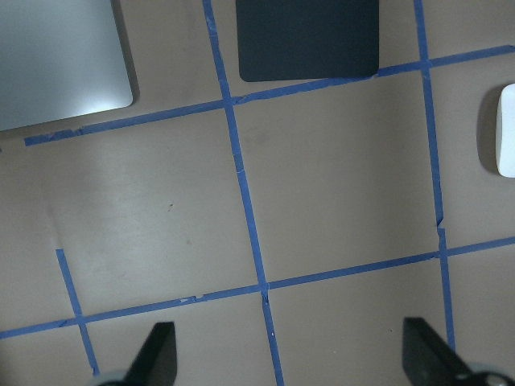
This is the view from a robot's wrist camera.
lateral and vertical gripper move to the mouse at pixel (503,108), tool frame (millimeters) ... 269 to the right / 128 up
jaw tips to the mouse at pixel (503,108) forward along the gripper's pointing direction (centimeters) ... 28.8
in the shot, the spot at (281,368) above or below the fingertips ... below
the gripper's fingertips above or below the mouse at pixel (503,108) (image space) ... below
